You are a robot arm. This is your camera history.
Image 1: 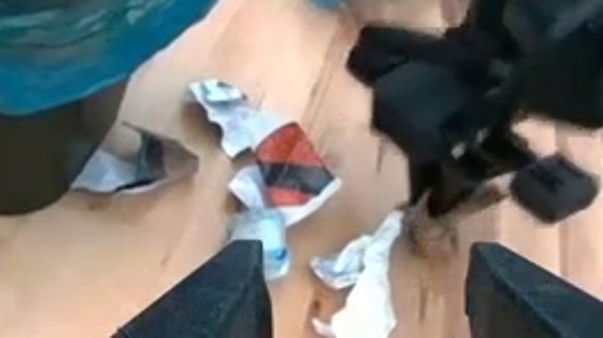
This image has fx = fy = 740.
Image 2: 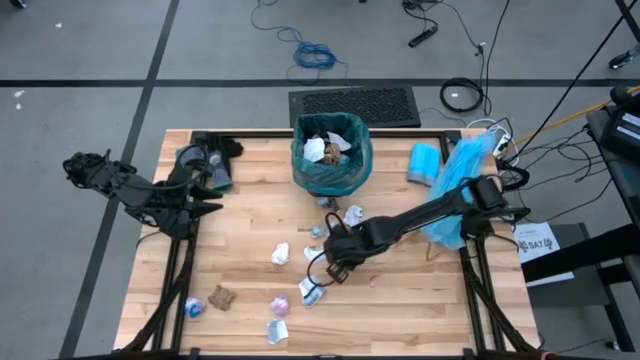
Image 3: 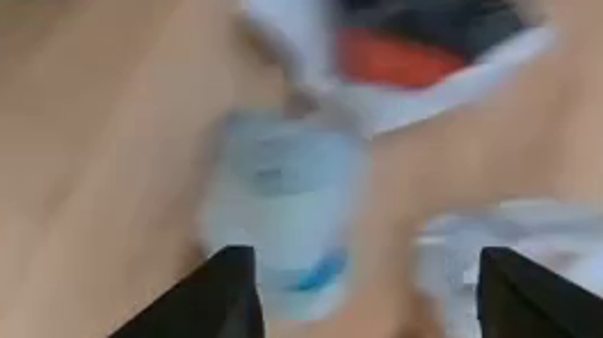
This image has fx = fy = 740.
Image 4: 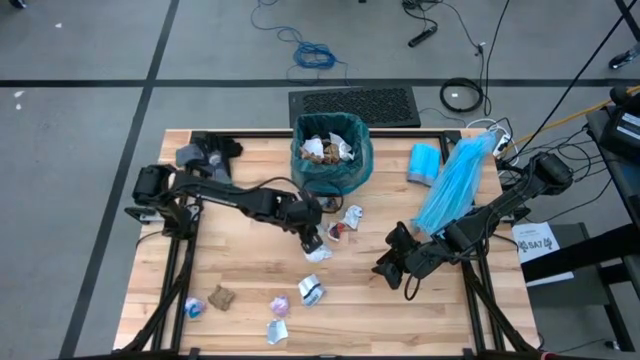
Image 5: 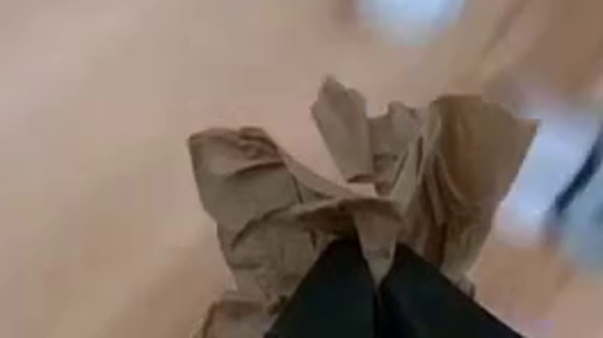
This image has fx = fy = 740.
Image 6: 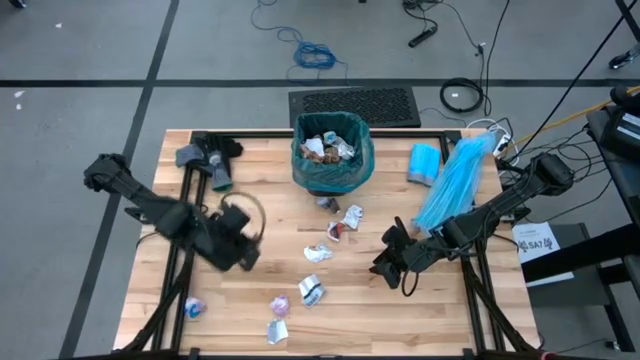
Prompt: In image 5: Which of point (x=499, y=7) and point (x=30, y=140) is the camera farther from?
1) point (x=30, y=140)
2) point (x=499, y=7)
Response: 2) point (x=499, y=7)

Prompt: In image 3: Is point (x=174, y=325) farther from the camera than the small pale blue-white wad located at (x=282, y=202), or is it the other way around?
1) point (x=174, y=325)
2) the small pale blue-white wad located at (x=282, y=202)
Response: 2) the small pale blue-white wad located at (x=282, y=202)

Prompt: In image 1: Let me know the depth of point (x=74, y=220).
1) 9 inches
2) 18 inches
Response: 2) 18 inches

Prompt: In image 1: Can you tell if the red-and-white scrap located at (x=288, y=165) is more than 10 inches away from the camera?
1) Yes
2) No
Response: 1) Yes

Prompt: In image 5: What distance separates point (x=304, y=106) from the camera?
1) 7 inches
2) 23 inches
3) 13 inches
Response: 3) 13 inches

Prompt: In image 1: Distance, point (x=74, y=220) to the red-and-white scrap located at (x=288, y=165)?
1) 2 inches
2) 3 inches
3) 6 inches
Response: 3) 6 inches

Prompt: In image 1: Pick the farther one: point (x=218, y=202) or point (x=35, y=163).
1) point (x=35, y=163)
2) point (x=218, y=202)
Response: 2) point (x=218, y=202)

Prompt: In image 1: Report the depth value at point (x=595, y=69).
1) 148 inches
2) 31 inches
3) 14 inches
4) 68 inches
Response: 3) 14 inches

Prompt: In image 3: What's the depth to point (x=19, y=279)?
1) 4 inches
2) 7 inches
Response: 2) 7 inches

